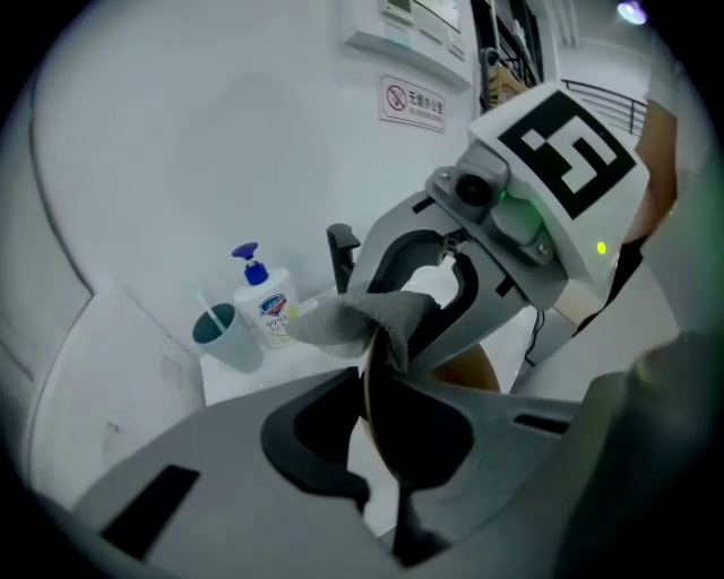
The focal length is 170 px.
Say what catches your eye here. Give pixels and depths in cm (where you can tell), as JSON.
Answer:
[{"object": "teal plastic cup", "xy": [214, 335]}, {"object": "white tabletop", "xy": [232, 385], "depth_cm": 24.8}]

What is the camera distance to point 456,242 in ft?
0.352

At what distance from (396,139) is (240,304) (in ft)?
1.566

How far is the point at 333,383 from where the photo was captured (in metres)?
0.066

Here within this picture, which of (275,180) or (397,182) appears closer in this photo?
(275,180)

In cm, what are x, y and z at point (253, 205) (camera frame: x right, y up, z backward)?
(-18.8, 14.6, -25.8)

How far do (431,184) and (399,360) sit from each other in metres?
0.121

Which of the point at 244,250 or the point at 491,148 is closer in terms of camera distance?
the point at 491,148

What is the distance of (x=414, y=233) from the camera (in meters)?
0.114

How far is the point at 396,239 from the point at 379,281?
32mm

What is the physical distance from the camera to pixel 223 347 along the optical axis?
0.639 feet

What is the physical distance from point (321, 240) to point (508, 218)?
0.345m

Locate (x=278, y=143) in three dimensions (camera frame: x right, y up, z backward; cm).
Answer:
(-13.9, 24.8, -22.5)

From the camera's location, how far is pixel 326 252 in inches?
15.45

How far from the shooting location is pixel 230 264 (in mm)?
281

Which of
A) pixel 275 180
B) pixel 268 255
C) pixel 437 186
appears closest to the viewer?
pixel 437 186

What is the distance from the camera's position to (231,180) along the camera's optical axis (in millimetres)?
216

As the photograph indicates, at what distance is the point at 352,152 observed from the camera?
0.991 feet
